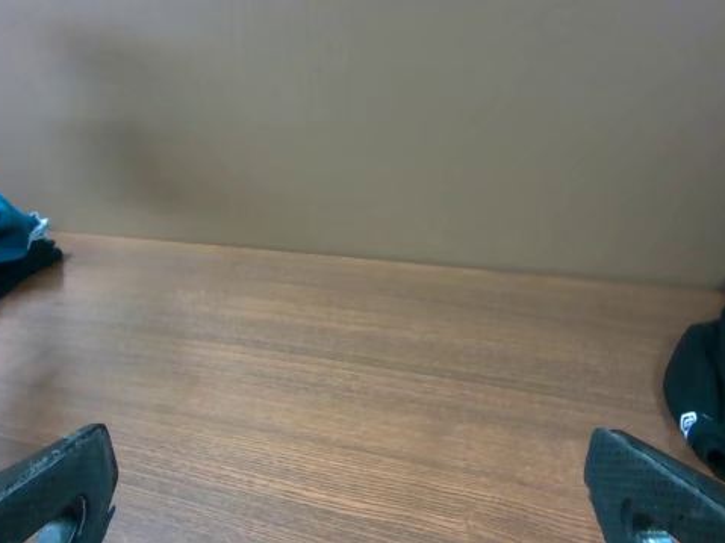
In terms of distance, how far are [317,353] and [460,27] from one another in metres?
0.361

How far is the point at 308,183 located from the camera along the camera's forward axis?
2.059 ft

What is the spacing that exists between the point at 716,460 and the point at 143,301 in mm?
542

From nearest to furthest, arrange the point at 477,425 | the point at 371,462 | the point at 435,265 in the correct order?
the point at 371,462, the point at 477,425, the point at 435,265

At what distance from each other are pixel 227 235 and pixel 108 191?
195 mm

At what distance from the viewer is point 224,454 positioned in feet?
1.135

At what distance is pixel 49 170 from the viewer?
72.8cm

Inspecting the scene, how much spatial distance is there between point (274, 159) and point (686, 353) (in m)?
0.490

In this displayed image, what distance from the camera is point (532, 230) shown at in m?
0.581

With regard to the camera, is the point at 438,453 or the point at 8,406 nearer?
the point at 438,453

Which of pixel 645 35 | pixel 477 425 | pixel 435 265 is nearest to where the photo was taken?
pixel 477 425

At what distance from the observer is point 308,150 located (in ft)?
1.993

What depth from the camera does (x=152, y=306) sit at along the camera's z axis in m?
0.541

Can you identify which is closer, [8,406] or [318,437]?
[318,437]

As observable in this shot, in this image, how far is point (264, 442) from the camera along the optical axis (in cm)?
35.6

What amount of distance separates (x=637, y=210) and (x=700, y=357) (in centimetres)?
19.0

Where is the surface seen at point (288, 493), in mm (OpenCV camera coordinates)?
(-48, 144, 316)

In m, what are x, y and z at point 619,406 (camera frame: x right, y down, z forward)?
(0.205, 0.108, 0.390)

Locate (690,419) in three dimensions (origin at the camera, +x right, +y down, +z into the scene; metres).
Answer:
(0.237, 0.107, 0.351)

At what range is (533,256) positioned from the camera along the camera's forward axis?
1.955ft

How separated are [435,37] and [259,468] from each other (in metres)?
0.447

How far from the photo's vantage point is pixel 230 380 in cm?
42.3

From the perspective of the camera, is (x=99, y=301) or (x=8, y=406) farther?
(x=99, y=301)
